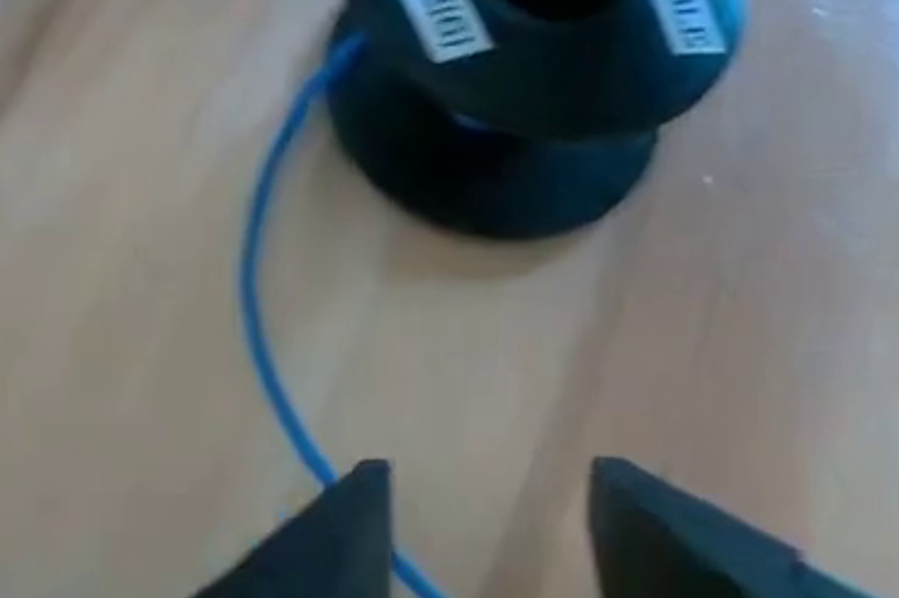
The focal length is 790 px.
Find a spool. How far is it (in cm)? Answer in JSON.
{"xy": [540, 83], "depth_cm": 12.4}
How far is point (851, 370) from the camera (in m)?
0.155
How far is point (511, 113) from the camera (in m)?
0.124
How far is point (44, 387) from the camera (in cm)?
13.4
